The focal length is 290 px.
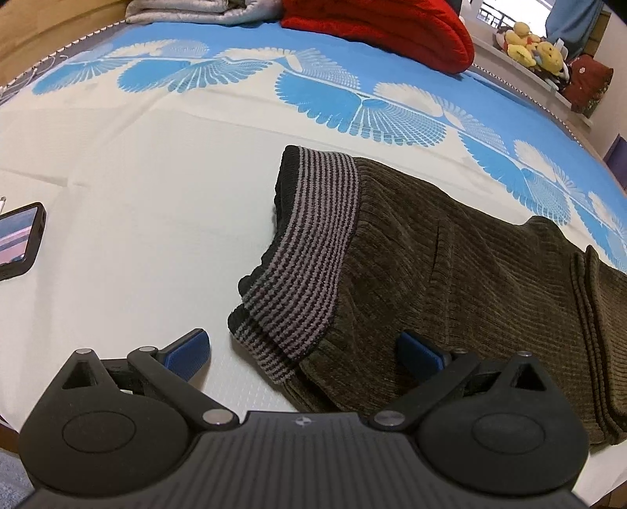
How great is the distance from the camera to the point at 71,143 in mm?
244

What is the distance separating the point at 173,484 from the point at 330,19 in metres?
0.945

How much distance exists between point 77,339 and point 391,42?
0.941 meters

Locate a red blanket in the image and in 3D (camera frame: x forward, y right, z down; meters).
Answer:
(376, 27), at (0.618, 0.199, -0.666)

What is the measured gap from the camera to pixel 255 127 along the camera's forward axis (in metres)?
0.298

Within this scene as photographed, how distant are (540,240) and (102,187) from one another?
0.449 m

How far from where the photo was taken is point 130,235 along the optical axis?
0.193 meters

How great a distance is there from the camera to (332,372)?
135mm

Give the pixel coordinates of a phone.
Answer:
[19, 239]

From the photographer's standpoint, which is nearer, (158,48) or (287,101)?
(287,101)

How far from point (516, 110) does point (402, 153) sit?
795 mm

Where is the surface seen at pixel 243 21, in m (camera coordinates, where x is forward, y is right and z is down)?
(0.617, -0.182, -0.694)

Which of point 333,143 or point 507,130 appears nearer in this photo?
point 333,143

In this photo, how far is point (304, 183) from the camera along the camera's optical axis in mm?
157

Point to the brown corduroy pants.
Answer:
(450, 274)

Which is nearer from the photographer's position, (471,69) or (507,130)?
(507,130)

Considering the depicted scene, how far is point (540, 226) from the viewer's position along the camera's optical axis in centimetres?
25.9

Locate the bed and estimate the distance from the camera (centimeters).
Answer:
(156, 219), 20.5 centimeters

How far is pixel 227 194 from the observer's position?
23.1 cm

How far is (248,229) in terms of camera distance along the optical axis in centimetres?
21.4

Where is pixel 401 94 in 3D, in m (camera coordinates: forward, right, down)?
(0.455, 0.176, -0.306)
